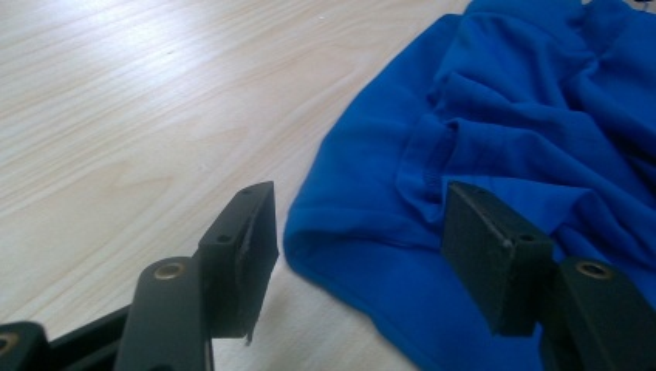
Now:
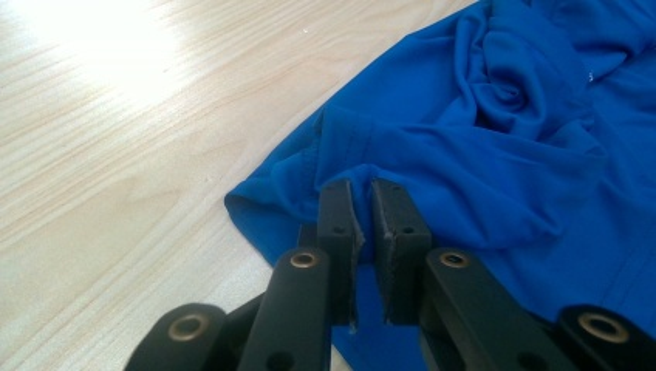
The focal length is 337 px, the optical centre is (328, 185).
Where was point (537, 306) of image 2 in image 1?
hidden
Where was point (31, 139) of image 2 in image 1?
[24, 117]
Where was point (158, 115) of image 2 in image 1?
[157, 97]
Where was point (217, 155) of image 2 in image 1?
[215, 142]
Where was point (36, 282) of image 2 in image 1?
[7, 267]
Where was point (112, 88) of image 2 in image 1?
[113, 69]
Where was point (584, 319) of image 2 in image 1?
on the gripper
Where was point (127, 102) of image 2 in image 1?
[127, 84]
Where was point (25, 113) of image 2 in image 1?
[21, 90]
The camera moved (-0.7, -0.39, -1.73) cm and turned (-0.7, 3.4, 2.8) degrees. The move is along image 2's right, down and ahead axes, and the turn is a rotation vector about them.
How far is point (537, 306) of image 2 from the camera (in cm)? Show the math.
Match in image 1: hidden, so can't triangulate
Depth: about 13.6 cm
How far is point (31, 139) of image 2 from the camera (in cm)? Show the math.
Match in image 1: (24, 117)
Lens distortion: small
Without the rotation = (24, 117) rotated by (0.7, -3.4, -2.8) degrees = (-19, 125)
Shift in x = -19 - 31 = -50 px
Pixels from centre = -19 - 328 = -347 px
Depth = (focal length * move right - pixels from centre * move ahead) / shift = (337 * (-0.7) - (-347) * (-1.73)) / (-50) = (-235.9 - 600.31) / (-50) = -836.21 / (-50) = 16.7 cm
